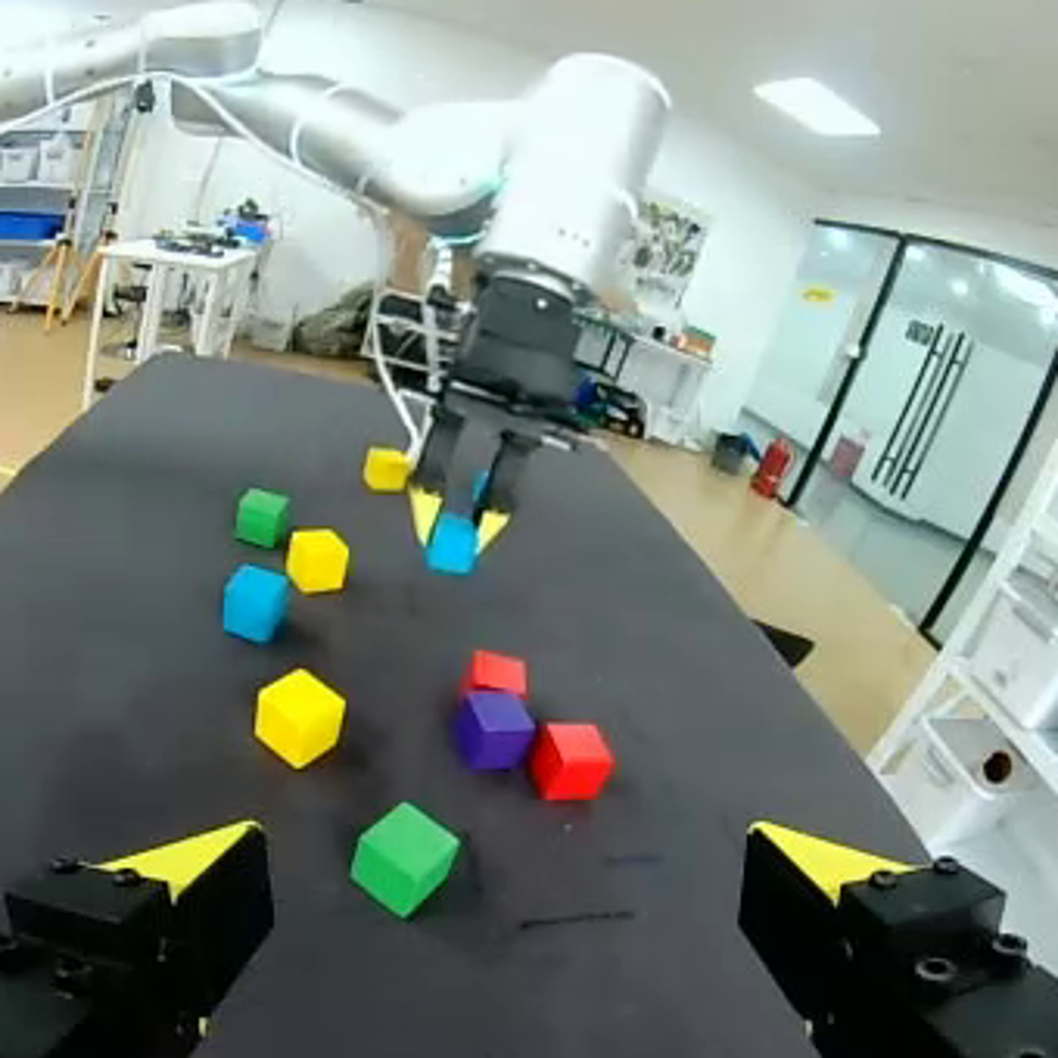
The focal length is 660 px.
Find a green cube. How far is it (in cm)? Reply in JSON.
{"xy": [402, 860], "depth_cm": 23.8}
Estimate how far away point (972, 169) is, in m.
2.542
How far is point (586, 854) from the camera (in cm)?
31.2
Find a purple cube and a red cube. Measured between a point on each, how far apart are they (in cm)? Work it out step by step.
Purple cube: at (493, 720), depth ≈ 33.0 cm
Red cube: at (567, 751), depth ≈ 32.8 cm
Difference in the image plane ≈ 4.1 cm
Depth difference = 33.0 − 32.8 = 0.2 cm
Straight-line distance = √(difference in the image plane² + depth difference²) = √(4.1² + 0.2²) = 4.1 cm
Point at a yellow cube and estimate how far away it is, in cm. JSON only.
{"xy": [300, 717], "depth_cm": 28.3}
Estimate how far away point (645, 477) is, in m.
3.895
